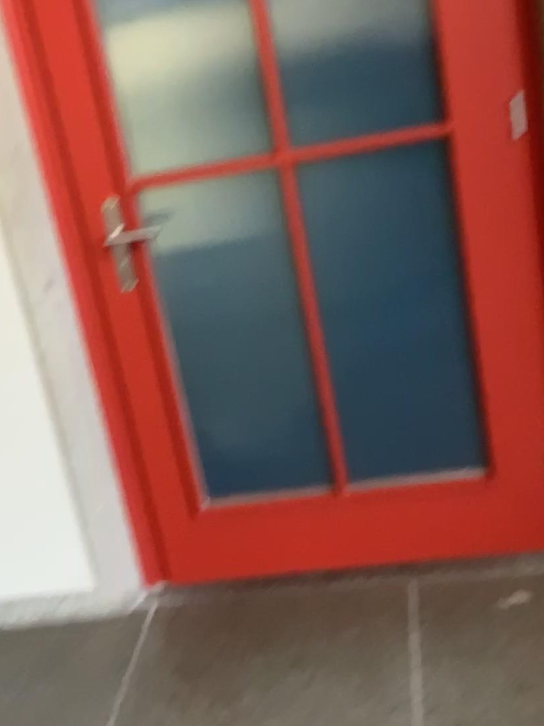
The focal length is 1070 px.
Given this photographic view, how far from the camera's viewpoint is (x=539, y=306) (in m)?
2.56

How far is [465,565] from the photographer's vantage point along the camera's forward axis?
2.78 m

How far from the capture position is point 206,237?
3.55 meters

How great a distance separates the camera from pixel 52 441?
2.72m

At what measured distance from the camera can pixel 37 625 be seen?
2.84 meters

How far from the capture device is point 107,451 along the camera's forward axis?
110 inches

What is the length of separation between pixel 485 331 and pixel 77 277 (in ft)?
3.28

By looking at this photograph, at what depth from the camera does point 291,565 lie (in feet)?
9.40

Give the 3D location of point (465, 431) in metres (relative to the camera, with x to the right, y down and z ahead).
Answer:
(0.48, 0.17, 2.68)

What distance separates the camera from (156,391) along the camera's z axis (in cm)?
275

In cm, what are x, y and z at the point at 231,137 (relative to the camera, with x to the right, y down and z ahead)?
(-13, -73, 345)

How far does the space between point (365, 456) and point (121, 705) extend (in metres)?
0.85

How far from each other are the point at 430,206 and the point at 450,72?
30 cm

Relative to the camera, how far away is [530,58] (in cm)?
237

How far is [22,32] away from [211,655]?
154cm

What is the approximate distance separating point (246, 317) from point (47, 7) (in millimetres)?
1416

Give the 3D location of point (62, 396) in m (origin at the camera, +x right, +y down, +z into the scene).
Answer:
(-0.53, 0.08, 2.67)
